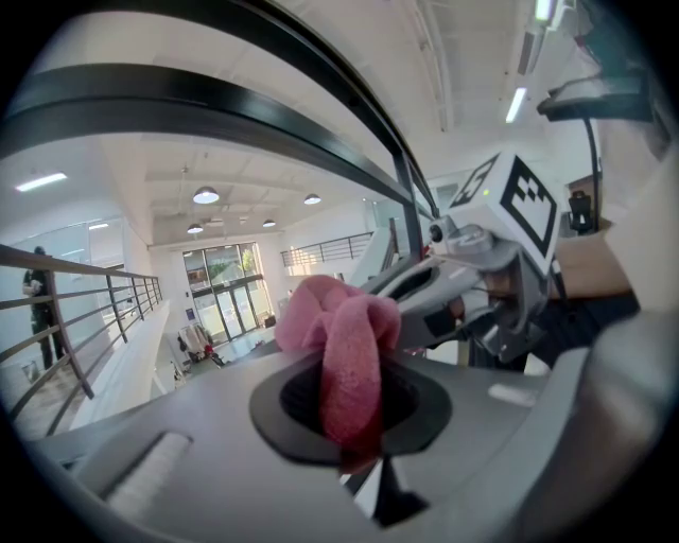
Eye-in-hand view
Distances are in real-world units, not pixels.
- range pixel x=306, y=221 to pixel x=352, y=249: 2.63 m
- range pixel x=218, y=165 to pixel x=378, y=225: 5.44 m
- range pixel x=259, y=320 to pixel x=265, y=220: 4.87 m
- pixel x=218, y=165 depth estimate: 3.08 m
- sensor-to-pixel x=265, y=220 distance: 6.75 m
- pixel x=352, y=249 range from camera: 5.82 m
